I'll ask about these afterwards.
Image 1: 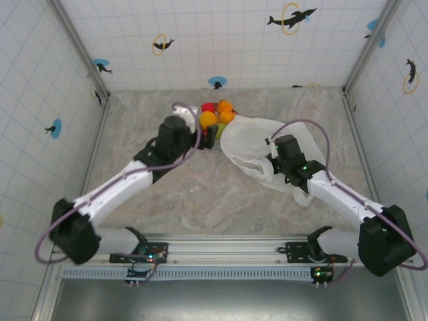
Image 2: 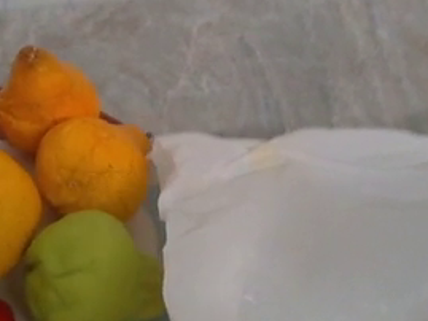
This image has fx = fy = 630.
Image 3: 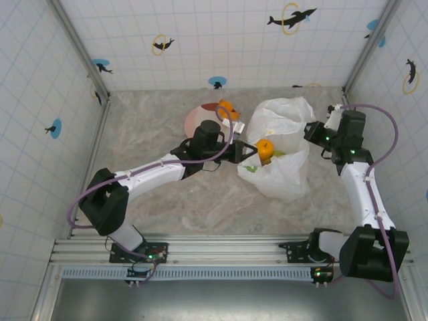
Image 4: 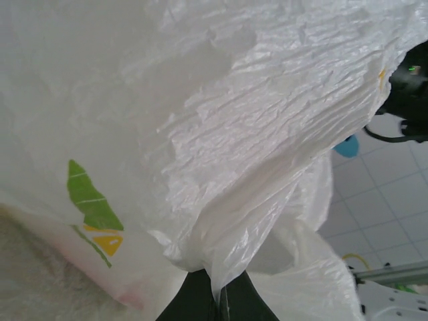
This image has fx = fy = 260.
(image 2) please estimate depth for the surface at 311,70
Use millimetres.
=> 567 mm
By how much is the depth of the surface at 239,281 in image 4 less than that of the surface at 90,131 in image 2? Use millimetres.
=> 302 mm
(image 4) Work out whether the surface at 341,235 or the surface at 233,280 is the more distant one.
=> The surface at 341,235
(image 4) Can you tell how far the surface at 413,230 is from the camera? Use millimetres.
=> 578 mm
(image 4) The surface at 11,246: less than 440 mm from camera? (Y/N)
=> Y
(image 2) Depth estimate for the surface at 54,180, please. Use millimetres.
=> 361 mm
